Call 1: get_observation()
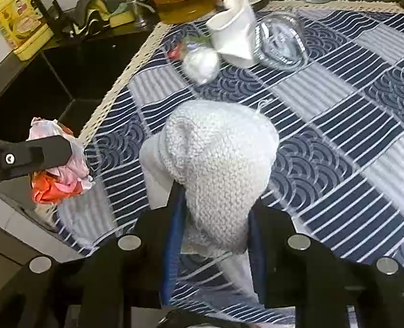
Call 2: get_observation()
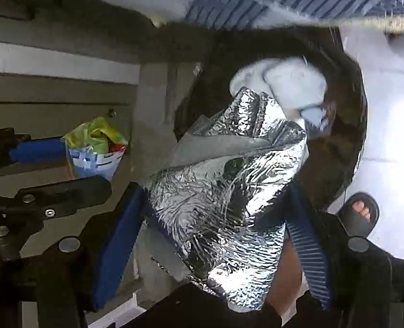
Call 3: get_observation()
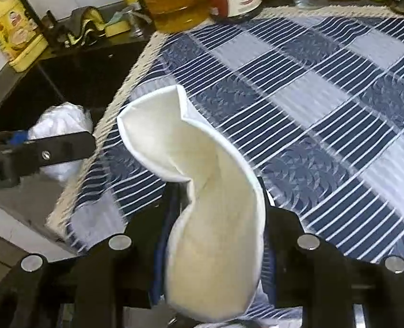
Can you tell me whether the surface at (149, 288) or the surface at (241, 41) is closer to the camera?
The surface at (149, 288).

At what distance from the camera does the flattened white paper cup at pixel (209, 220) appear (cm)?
8.9 centimetres.

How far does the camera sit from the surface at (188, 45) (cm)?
46.7 centimetres.

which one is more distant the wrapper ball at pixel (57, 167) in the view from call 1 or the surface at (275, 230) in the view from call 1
The wrapper ball at pixel (57, 167) in the view from call 1.

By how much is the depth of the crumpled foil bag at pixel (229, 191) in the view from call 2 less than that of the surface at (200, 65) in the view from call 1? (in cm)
23.2 centimetres.

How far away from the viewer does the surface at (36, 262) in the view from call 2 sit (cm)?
7.7 centimetres.

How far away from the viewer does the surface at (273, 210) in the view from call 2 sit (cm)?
10.5 centimetres.

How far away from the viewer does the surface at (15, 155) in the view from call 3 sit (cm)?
13.3 centimetres.

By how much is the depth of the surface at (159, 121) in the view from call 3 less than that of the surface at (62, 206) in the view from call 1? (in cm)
20.2 centimetres.

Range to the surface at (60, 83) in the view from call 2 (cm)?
77.6 centimetres.

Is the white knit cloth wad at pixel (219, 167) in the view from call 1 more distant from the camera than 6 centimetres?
Yes.

